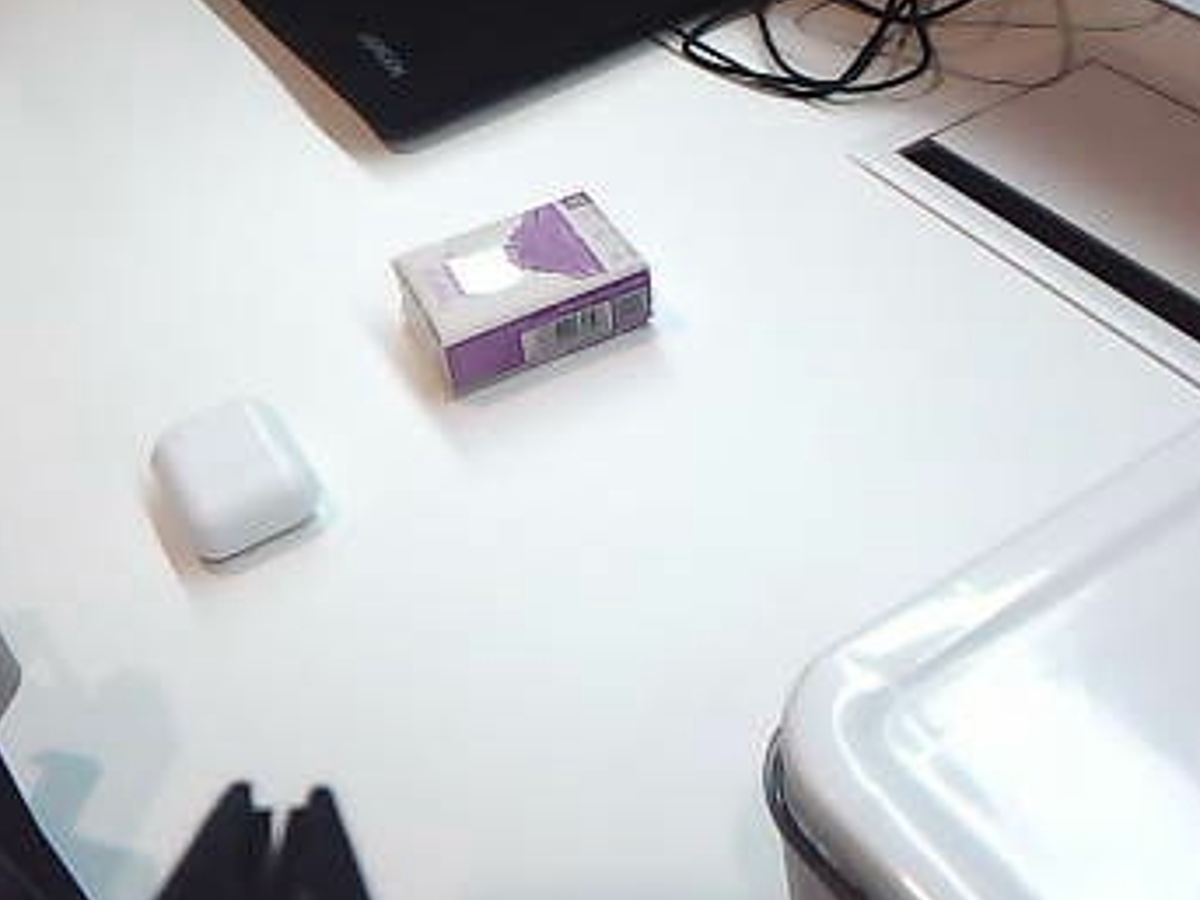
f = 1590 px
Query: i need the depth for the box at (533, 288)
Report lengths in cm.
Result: It's about 52.5 cm away.
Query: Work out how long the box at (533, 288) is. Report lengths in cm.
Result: I make the box at (533, 288) about 8.0 cm.
